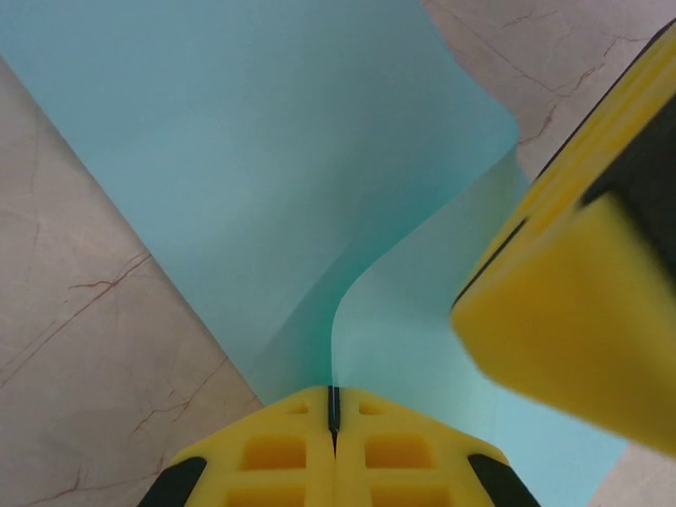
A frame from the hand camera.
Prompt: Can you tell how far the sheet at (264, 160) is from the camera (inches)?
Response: 3.8 in

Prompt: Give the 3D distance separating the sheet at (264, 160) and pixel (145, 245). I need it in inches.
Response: 1.3 in

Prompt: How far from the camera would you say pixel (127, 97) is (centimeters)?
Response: 8.7 cm

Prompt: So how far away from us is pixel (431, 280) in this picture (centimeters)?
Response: 10.7 cm

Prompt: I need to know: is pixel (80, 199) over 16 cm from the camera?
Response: No

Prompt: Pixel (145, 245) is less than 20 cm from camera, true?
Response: Yes

